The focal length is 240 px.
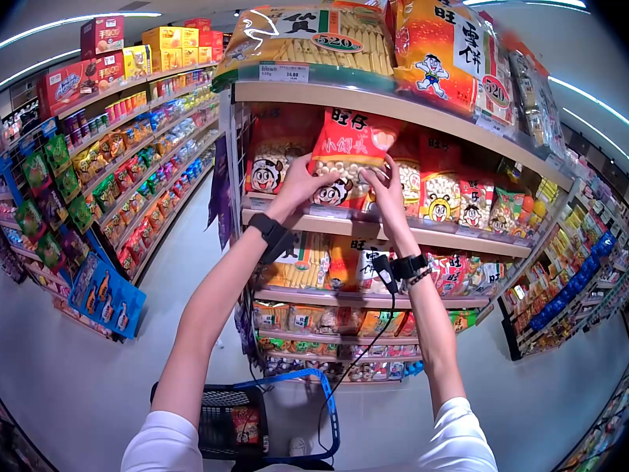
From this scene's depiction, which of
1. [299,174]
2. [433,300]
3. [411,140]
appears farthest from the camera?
[411,140]

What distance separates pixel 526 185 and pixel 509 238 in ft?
0.789

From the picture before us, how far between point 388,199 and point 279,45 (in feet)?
1.176

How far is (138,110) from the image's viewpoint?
133.2 cm

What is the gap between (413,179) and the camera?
506mm

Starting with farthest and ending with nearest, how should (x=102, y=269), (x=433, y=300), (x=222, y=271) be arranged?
(x=102, y=269)
(x=433, y=300)
(x=222, y=271)

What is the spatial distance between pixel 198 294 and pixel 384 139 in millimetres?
396

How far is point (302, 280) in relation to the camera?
69.6 centimetres

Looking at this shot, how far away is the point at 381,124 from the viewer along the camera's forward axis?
15.48 inches

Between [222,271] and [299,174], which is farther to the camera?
[299,174]

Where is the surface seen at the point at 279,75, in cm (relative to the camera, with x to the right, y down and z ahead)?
(-5.3, -25.9, 32.6)

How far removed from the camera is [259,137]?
50.2 centimetres

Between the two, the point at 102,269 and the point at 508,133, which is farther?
the point at 102,269

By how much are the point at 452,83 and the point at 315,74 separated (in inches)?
9.74

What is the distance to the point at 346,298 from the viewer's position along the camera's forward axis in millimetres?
720

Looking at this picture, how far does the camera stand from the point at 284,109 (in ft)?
1.625

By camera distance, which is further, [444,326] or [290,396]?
[290,396]

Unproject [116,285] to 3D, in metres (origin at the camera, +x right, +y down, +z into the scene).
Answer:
(-1.343, 0.327, 1.207)

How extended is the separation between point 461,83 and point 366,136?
22.6cm

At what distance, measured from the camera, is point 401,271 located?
1.264ft

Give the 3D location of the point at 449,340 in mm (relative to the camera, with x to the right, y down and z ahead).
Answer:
(220, 166, 320)

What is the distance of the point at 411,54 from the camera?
311mm

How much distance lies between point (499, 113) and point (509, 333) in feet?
7.105
